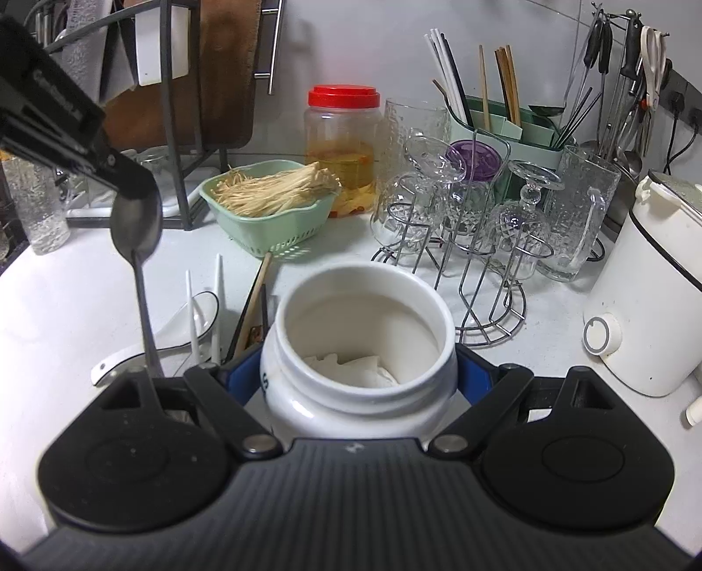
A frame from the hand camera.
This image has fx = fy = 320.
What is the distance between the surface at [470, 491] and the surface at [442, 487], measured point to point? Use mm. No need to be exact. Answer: 5 millimetres
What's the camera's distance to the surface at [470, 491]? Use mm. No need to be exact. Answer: 42 millimetres
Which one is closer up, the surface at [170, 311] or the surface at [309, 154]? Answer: the surface at [170, 311]
